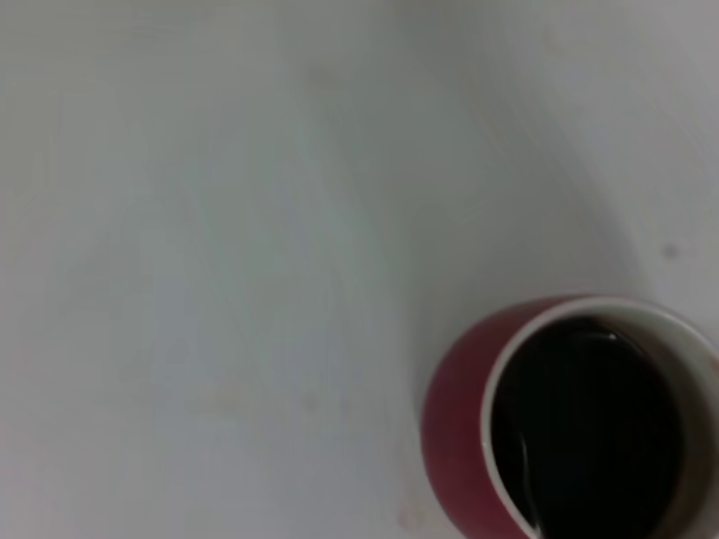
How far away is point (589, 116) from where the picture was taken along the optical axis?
1.123 feet

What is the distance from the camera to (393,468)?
30.9 cm

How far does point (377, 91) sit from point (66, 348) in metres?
0.153

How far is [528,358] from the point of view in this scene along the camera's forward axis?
29.3cm

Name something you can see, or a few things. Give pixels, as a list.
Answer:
- blue spoon [532, 497]

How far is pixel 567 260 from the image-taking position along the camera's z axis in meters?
0.330

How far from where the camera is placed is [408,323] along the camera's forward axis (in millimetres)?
320

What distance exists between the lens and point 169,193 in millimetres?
321

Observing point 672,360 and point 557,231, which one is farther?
point 557,231

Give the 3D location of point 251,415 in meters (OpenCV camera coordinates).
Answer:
(-0.039, 0.053, 0.308)

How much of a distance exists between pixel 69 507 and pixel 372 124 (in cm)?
17.8

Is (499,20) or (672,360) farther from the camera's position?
(499,20)

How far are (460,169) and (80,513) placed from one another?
18.7 cm

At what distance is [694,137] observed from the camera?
0.345m

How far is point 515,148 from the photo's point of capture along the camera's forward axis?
337 mm

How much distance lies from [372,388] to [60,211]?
0.132 meters

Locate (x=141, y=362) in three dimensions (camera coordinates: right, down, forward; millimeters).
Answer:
(-79, 33, 308)
